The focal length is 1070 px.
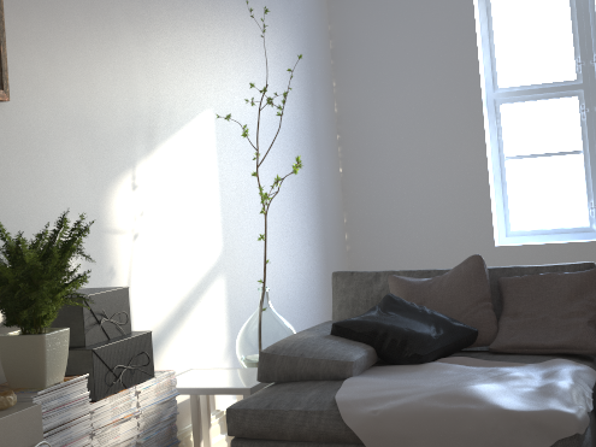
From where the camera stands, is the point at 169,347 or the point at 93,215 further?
the point at 169,347

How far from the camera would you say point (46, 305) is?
2.98m

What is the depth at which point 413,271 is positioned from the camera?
458cm

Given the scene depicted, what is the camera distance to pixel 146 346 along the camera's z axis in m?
3.59

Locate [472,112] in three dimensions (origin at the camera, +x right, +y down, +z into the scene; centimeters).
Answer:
(107, -69, 671)

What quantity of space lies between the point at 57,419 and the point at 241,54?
2.78 meters

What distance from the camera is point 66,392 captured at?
3065mm

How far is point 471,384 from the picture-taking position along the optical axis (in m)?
3.39

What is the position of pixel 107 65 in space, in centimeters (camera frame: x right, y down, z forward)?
(-72, -60, 398)

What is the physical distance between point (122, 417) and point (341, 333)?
38.7 inches

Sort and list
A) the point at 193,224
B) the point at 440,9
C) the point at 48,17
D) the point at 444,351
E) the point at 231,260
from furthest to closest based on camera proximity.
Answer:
the point at 440,9
the point at 231,260
the point at 193,224
the point at 444,351
the point at 48,17

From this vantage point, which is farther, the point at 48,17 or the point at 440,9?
the point at 440,9

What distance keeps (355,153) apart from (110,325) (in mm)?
3712

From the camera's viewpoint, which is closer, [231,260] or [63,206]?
[63,206]

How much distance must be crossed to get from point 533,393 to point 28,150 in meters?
1.75

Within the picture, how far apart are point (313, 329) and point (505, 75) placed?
10.9 ft

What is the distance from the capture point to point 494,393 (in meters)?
3.32

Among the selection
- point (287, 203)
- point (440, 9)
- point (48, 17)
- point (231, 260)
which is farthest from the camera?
point (440, 9)

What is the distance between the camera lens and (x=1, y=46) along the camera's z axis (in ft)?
10.7

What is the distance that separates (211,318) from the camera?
15.7 ft

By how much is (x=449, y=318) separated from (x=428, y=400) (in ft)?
2.77

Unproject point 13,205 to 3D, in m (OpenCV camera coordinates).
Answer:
(-0.90, -0.06, 3.31)

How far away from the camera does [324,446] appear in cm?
336
